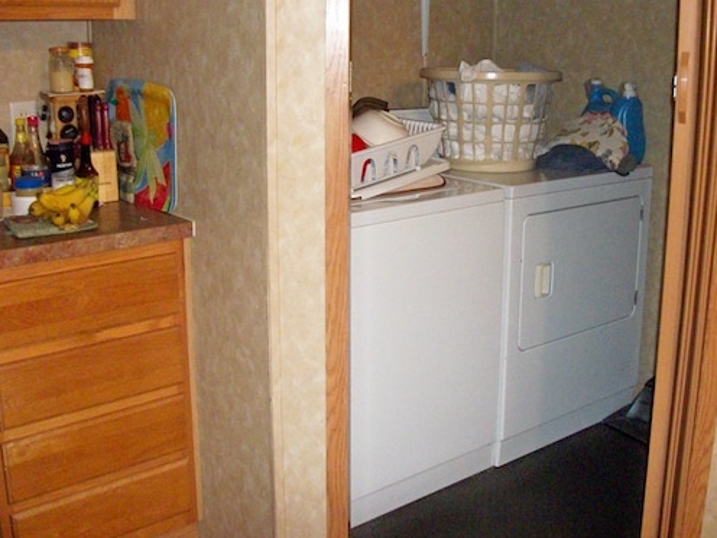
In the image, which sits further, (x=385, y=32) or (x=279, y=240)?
(x=385, y=32)

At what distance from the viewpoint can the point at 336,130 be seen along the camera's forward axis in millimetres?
1807

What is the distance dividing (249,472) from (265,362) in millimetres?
317

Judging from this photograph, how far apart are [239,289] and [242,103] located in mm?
421

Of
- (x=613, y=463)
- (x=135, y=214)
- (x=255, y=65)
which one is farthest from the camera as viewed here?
(x=613, y=463)

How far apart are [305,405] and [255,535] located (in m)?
0.40

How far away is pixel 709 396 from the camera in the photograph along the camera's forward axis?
191 cm

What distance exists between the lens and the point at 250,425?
2.05 metres

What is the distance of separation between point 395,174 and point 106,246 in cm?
84

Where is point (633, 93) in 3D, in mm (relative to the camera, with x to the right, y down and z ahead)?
(928, -592, 2908)

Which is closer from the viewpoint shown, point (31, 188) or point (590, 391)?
point (31, 188)

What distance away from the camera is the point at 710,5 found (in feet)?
5.67

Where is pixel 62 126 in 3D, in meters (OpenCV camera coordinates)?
(-0.79, -0.38, 2.38)

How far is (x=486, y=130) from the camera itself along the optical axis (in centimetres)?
273

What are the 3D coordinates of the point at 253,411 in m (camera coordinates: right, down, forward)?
(-0.24, 0.33, 2.02)

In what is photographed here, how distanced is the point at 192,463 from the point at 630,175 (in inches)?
65.8

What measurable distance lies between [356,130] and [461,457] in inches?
41.2

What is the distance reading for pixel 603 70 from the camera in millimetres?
3038

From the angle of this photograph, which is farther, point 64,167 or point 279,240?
point 64,167

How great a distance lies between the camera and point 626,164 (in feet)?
9.10

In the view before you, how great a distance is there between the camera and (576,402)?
2.97 metres

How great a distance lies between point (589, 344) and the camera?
2.93 meters

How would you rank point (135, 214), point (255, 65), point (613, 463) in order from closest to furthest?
point (255, 65) < point (135, 214) < point (613, 463)
